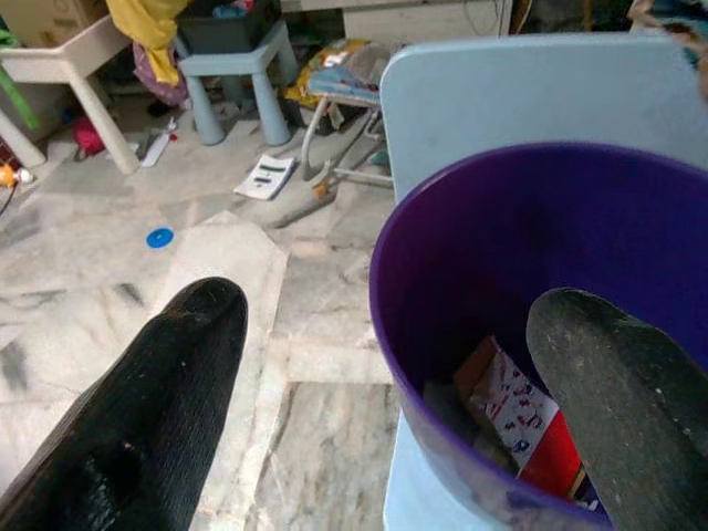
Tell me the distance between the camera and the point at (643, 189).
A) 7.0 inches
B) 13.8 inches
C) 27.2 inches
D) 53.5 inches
B)
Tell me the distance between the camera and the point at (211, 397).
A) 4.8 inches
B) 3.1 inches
B)
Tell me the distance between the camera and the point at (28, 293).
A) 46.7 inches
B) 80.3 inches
A)
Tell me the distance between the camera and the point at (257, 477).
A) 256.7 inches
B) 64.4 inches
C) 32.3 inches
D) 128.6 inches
C)
